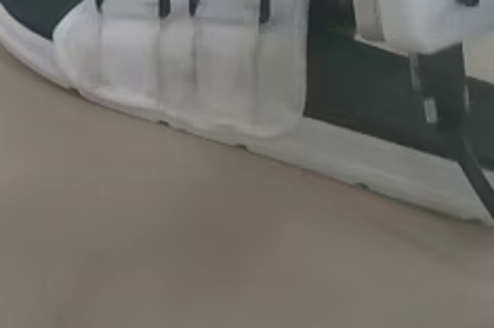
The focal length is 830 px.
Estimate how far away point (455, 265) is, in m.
0.306
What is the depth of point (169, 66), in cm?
32.3
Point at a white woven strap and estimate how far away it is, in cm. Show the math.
Location: (219, 70)
Edges: (55, 30), (303, 49)
Span in the image = √((303 - 55)² + (49 - 30)²) = 249 px
Actual span ≈ 10.0 cm
Distance = focal length × actual span / span in the image = 830 × 10.0 / 249 = 33.3 cm
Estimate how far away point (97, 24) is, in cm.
33.3
